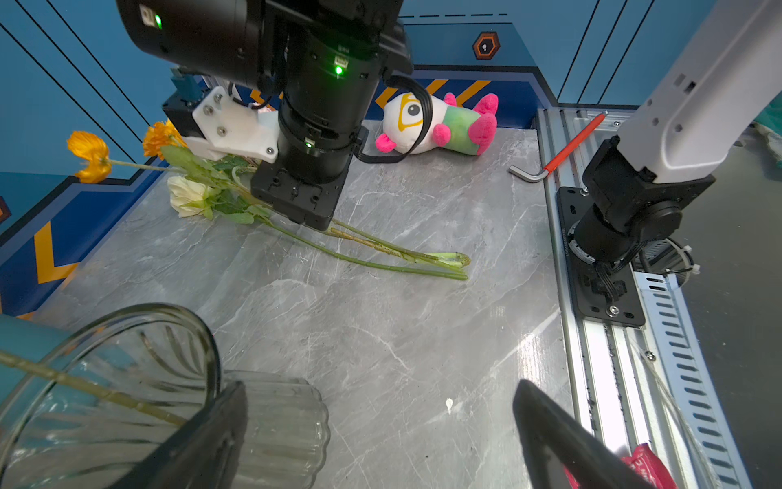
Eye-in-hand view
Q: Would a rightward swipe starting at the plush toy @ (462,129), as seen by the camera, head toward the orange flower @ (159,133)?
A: No.
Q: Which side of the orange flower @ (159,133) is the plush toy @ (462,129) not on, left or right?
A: Left.
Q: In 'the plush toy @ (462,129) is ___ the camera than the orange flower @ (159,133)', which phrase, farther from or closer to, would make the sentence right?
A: Farther from.
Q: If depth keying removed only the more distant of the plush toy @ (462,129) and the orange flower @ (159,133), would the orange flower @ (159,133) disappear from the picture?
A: No.
